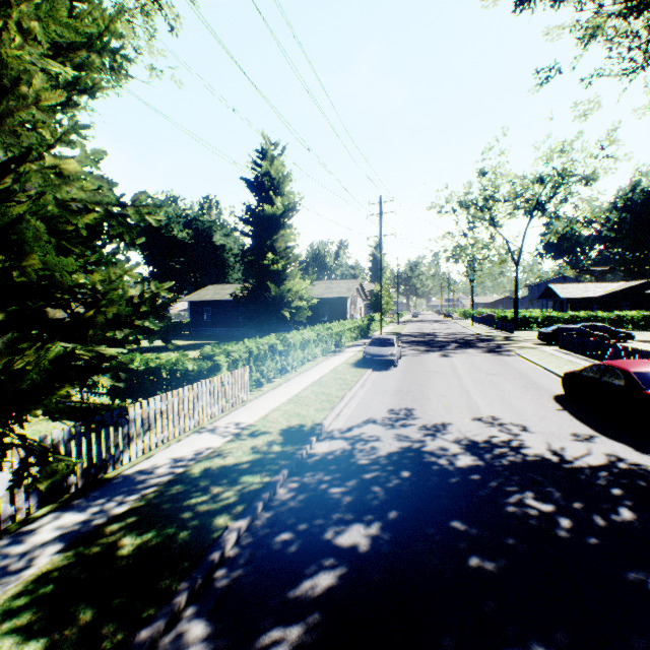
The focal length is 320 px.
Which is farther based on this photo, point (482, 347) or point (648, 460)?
point (482, 347)

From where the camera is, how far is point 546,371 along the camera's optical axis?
55.0 feet

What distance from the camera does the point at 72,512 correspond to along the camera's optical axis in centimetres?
535

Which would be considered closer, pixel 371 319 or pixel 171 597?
pixel 171 597

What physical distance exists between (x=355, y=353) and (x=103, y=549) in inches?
760

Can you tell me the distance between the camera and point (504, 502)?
5609 millimetres

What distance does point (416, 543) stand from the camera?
4668 millimetres

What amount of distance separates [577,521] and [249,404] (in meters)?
8.99

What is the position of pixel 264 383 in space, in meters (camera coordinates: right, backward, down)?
(-2.75, -14.80, 2.66)

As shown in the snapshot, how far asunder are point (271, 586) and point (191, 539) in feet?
4.71

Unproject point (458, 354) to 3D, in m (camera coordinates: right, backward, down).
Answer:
(9.27, -22.55, 2.08)

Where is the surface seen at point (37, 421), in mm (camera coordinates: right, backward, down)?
(-8901, -10047, 2998)

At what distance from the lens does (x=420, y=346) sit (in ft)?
89.9

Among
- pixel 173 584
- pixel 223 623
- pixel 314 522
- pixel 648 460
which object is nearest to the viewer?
pixel 223 623

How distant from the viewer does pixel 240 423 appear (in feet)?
31.0

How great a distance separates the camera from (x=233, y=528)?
4895mm

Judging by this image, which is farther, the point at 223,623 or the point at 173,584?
the point at 173,584

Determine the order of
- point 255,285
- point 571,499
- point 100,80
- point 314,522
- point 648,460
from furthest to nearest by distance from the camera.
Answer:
point 255,285, point 648,460, point 100,80, point 571,499, point 314,522

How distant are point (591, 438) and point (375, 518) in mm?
6694

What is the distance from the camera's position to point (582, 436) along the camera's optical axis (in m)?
8.40

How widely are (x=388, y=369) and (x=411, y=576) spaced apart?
1396cm

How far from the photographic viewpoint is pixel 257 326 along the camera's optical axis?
105ft

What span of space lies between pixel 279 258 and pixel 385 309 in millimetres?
22036
